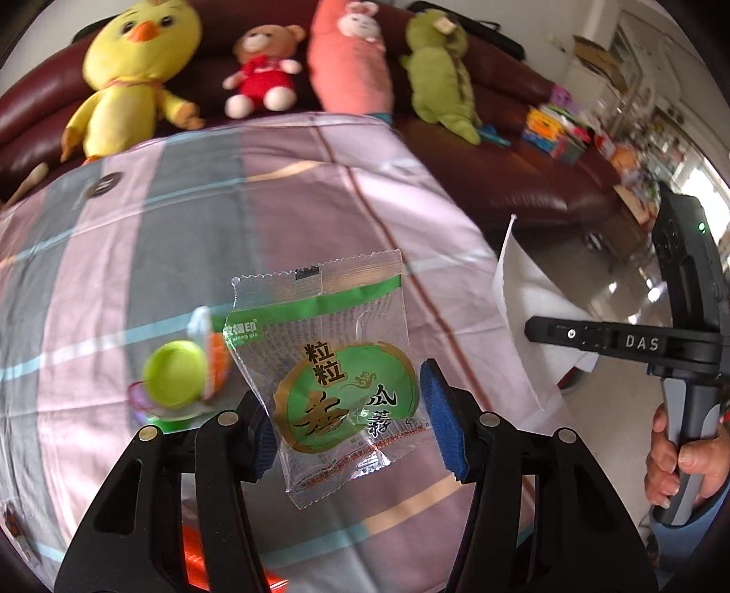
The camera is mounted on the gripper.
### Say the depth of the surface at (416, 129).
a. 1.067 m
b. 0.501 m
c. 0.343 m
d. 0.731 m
d

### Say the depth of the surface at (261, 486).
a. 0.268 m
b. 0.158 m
b

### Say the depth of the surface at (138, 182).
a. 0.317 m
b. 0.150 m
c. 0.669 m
a

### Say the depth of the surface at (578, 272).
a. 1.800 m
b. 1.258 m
b

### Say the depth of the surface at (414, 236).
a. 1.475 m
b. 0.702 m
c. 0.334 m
c

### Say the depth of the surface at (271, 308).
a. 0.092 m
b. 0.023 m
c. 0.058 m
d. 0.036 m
a

